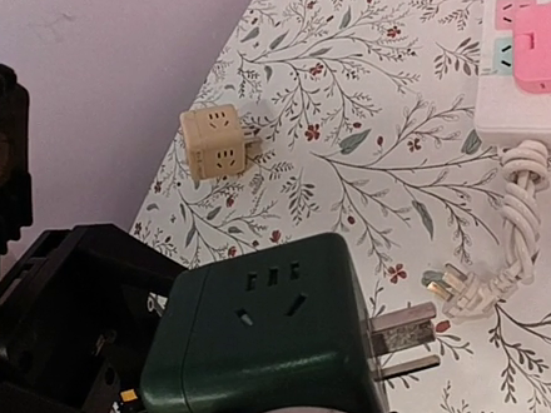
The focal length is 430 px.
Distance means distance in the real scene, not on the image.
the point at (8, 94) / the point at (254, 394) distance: 95 mm
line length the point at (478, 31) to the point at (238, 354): 337 mm
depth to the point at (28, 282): 133 mm
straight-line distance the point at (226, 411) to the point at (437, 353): 218 mm
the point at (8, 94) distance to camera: 91 mm
